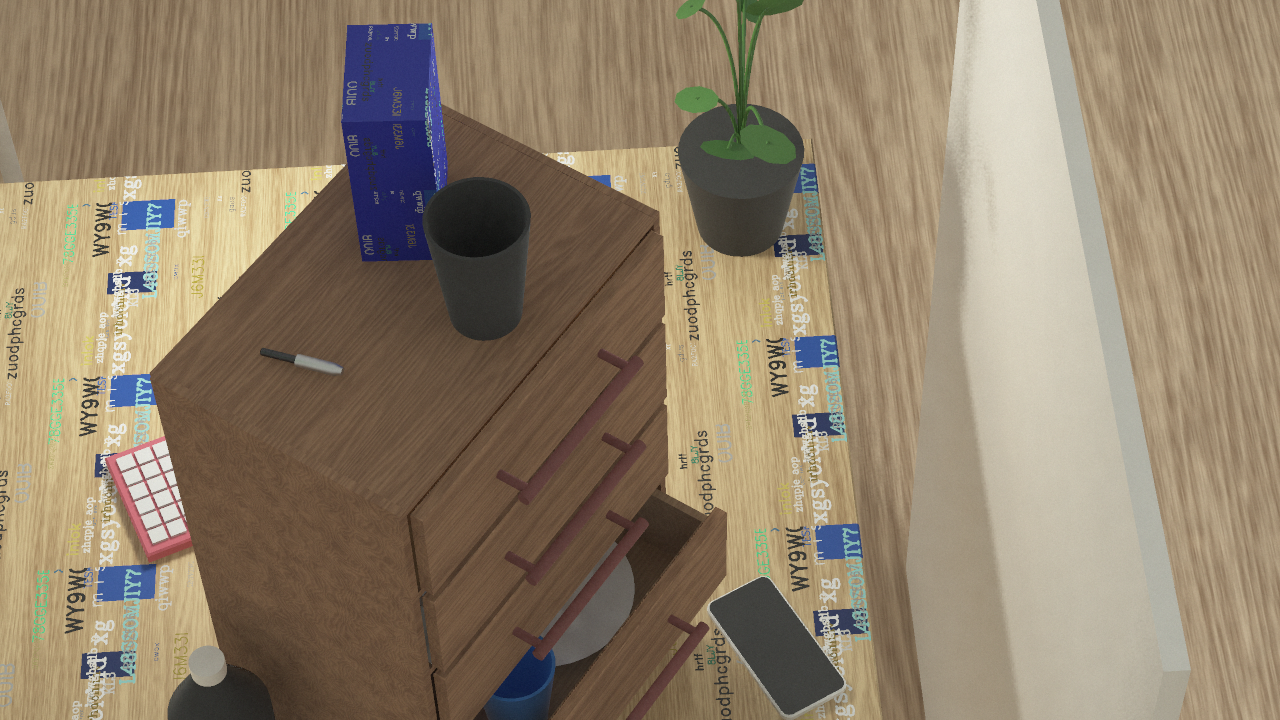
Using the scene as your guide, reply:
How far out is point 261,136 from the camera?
14.323ft

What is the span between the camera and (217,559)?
2440mm

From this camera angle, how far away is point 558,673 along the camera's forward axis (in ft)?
8.619

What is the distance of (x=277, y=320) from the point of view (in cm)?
229.5

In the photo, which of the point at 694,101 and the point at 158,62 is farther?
the point at 158,62

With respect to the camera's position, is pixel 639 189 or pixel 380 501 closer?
pixel 380 501

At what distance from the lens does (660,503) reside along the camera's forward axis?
2644 millimetres

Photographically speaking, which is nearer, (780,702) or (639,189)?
(780,702)

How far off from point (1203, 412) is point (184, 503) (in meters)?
1.992

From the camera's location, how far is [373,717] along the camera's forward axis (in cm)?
248.6

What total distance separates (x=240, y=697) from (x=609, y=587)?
1.251 feet

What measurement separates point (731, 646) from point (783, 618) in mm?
57

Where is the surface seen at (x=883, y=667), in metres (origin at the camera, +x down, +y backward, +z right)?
(0.397, -3.792, 0.314)

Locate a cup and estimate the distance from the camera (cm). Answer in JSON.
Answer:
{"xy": [480, 254], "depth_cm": 228.5}

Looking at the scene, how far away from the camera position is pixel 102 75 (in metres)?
4.446

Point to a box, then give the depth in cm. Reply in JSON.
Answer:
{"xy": [392, 136], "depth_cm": 221.0}

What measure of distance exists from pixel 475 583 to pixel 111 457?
706mm

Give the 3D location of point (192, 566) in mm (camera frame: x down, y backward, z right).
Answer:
(201, -2854, -435)

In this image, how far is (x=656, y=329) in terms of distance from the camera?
8.005ft
